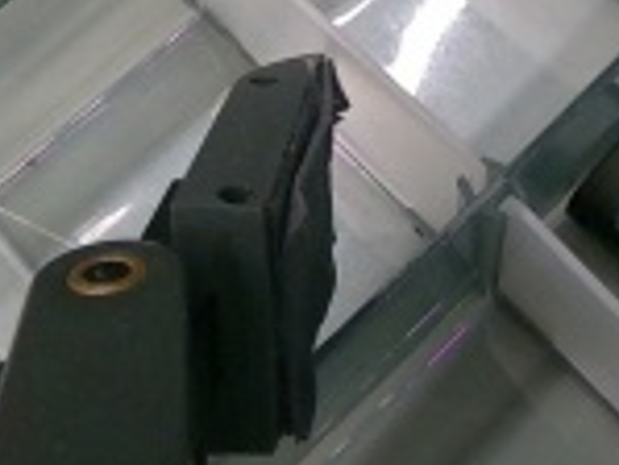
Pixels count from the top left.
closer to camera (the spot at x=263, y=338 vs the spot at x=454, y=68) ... The spot at x=263, y=338
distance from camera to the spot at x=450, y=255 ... 8.9 cm
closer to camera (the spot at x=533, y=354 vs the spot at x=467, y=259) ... The spot at x=467, y=259
